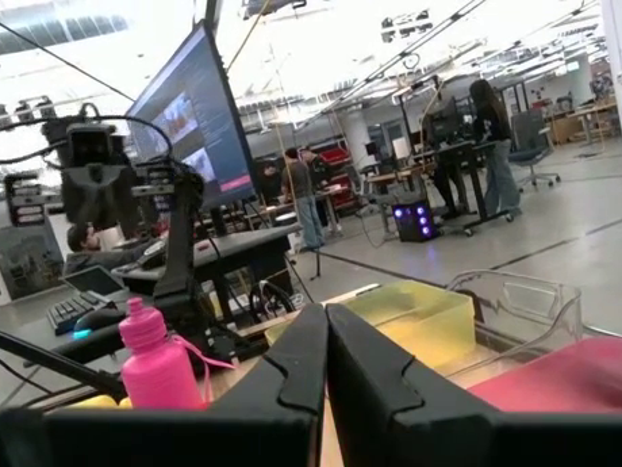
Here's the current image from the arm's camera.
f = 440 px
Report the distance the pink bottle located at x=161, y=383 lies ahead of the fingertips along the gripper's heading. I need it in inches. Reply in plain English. Along the gripper's pointing direction, the pink bottle located at x=161, y=383 lies ahead of the fingertips by 10.3 inches.
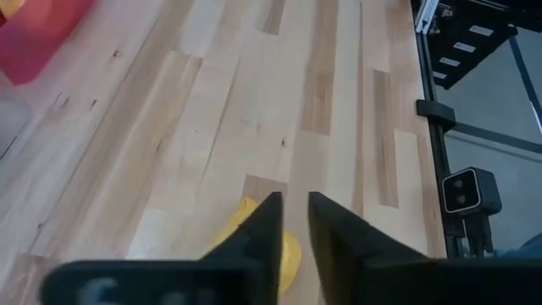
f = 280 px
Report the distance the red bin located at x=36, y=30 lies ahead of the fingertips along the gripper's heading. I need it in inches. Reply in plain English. Along the gripper's pointing direction, the red bin located at x=36, y=30 lies ahead of the fingertips by 8.3 inches.
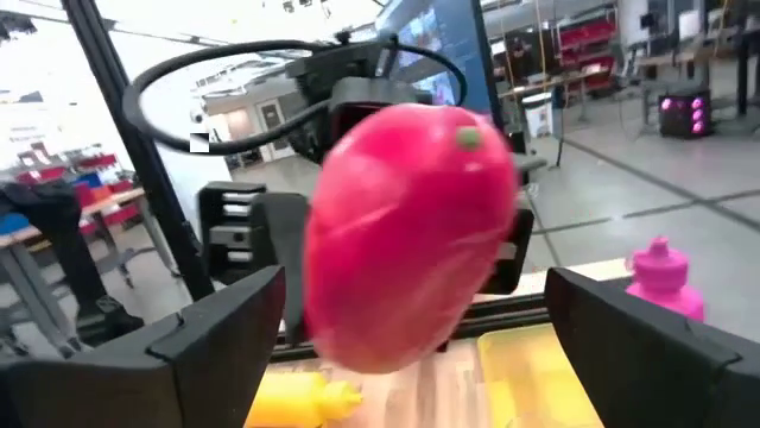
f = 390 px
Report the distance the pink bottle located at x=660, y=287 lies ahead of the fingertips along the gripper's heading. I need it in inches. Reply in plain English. Along the gripper's pointing direction, the pink bottle located at x=660, y=287 lies ahead of the fingertips by 9.8 inches.
